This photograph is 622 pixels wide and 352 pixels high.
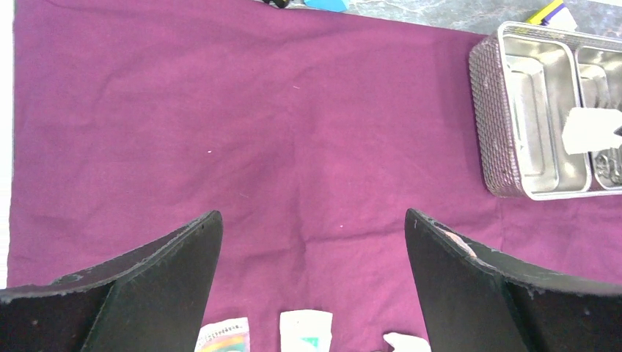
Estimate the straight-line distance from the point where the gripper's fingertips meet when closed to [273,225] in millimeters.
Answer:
224

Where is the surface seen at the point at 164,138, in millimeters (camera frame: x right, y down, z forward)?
(-163, -41, 340)

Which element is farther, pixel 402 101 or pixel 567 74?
pixel 567 74

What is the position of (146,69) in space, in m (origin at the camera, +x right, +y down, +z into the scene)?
(-0.185, -0.117, 0.342)

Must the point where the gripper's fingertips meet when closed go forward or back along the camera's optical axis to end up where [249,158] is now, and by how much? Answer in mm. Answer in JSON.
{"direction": "forward", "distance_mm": 216}

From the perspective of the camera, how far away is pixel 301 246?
1.219 ft

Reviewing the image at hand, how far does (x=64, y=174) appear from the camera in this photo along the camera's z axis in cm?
30.7

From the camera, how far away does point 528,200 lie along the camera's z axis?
0.50m

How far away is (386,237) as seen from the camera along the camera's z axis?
1.341 ft

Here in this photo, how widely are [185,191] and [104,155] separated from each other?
87 mm

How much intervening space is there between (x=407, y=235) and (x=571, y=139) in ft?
1.00

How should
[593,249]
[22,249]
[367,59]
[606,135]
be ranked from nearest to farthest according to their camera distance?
[22,249] → [606,135] → [367,59] → [593,249]

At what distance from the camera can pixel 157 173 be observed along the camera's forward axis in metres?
0.33

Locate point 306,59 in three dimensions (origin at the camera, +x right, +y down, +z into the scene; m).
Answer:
(-0.013, -0.149, 0.404)

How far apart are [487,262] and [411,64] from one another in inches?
16.78

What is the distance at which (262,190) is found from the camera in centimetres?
36.6

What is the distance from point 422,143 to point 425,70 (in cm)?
11.0

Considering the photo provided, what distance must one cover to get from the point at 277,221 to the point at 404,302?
19.6 cm

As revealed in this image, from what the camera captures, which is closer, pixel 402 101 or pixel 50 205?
pixel 50 205

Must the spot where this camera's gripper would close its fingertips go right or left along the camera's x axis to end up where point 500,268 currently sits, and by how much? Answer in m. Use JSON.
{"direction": "right", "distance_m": 0.048}

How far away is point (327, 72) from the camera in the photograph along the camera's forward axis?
1.349 ft

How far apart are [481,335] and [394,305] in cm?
34.7

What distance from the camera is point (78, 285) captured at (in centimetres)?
6.7

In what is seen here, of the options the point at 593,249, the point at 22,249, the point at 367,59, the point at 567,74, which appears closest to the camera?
the point at 22,249

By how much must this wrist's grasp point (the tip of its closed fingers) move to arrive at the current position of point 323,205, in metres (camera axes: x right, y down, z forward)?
(0.011, 0.016, 0.238)

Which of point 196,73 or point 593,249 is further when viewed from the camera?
point 593,249

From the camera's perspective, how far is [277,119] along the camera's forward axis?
0.38 meters
